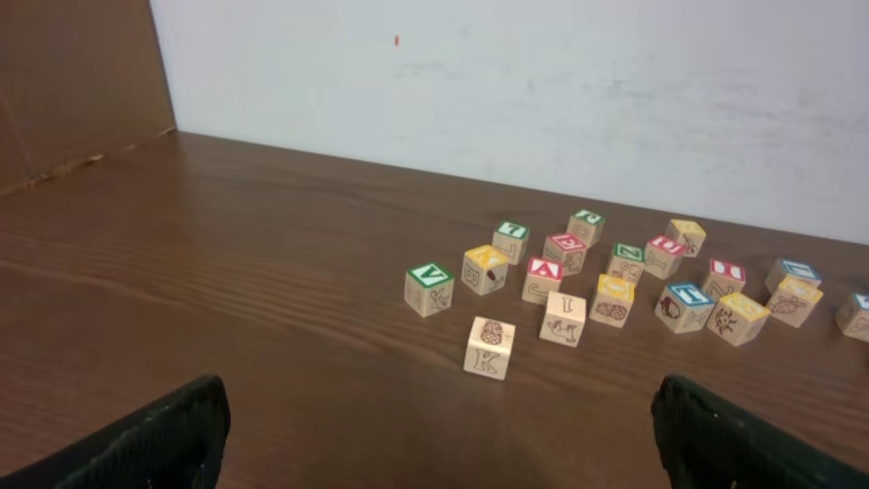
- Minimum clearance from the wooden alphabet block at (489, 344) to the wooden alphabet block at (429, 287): 4.7 centimeters
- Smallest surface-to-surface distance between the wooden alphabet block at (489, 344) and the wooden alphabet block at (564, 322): 3.7 centimeters
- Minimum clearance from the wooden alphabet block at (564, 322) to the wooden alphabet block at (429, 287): 7.5 centimeters
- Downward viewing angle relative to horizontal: 32°
